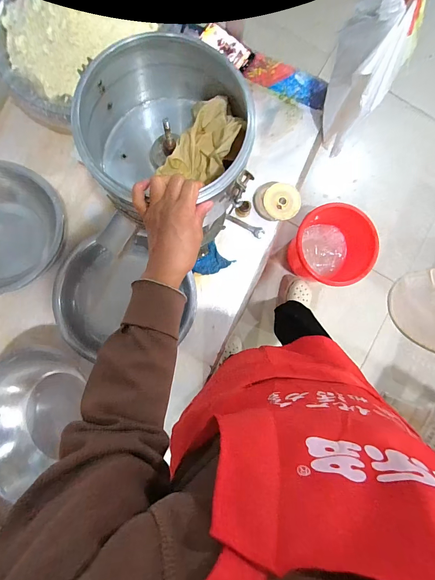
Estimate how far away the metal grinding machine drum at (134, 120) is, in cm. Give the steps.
Edge pixels: (205, 43), (205, 235)
Actual size ≈ 29.7 cm
Apparent size = 235 − 43 = 192 px
Focal length ≈ 310 px
Distance from the camera = focal length × actual size ÷ apparent size = 310 × 29.7 ÷ 192 = 48.0 cm
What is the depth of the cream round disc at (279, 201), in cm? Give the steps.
Edge pixels: (252, 201), (301, 201)
Actual size ≈ 13.0 cm
Apparent size = 301 − 252 = 49 px
Distance from the camera = focal length × actual size ÷ apparent size = 310 × 13.0 ÷ 49 = 82.2 cm
